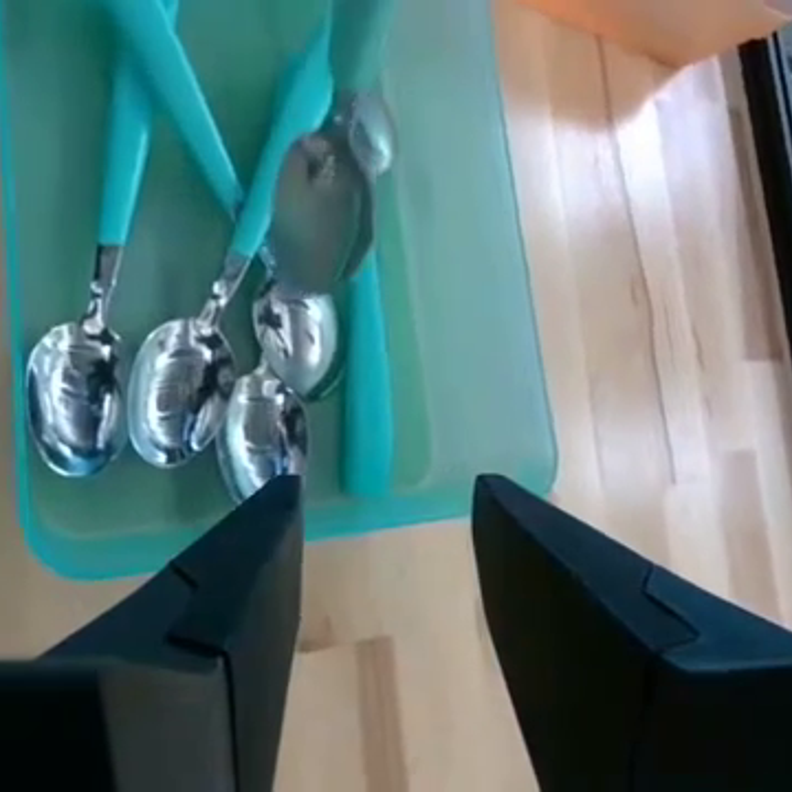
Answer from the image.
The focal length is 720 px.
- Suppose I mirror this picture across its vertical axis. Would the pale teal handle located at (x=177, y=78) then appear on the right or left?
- right
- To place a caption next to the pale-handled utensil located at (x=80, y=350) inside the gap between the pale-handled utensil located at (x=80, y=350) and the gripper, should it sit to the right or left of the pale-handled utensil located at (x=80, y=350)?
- right
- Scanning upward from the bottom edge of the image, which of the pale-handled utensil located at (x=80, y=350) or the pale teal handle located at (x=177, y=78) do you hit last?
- the pale teal handle
